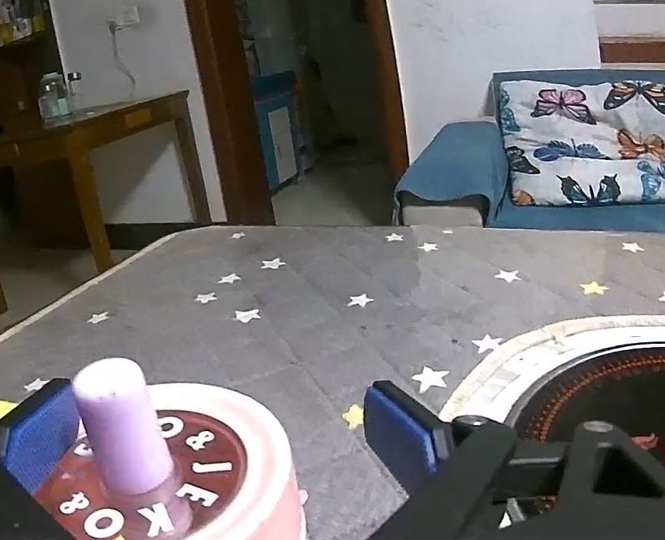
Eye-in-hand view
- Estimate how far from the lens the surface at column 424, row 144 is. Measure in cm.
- About 224.4 cm
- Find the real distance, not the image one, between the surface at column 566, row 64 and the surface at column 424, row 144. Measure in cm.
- About 66.2 cm
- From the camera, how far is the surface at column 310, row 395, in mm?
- About 395 mm
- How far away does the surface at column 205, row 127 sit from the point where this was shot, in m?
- About 2.536 m
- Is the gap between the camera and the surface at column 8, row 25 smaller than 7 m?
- Yep
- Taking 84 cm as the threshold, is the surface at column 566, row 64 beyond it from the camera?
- Yep
